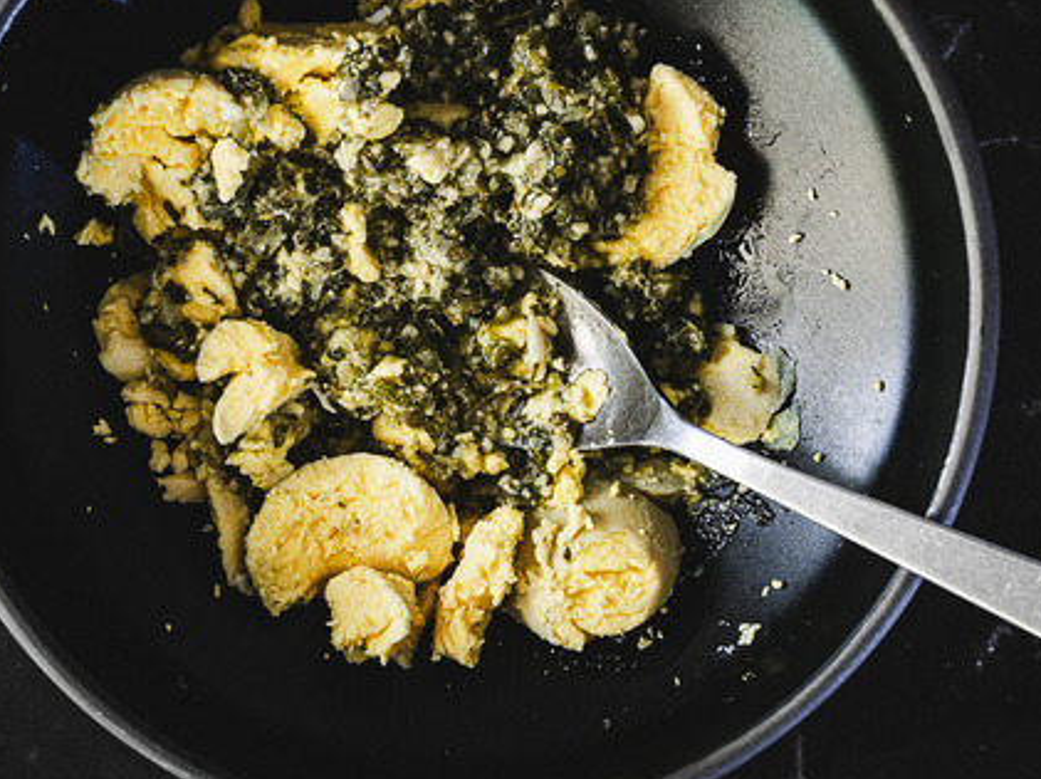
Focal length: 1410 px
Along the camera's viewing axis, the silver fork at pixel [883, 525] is 31 cm out.
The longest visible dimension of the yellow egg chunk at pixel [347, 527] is 5 cm.
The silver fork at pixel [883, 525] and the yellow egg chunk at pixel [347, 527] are 12 cm apart.
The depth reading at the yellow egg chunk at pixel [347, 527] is 34 cm.
